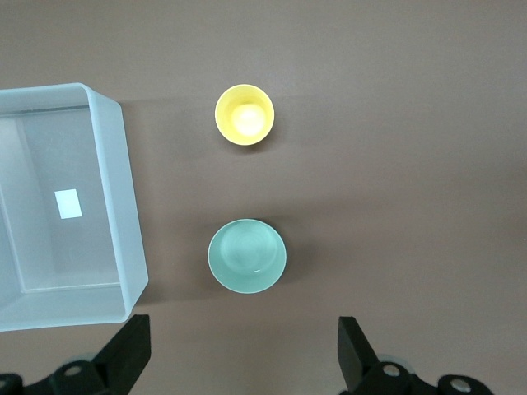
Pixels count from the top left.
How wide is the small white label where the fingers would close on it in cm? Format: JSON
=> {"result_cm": 3.3}
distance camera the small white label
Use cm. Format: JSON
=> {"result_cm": 49.2}
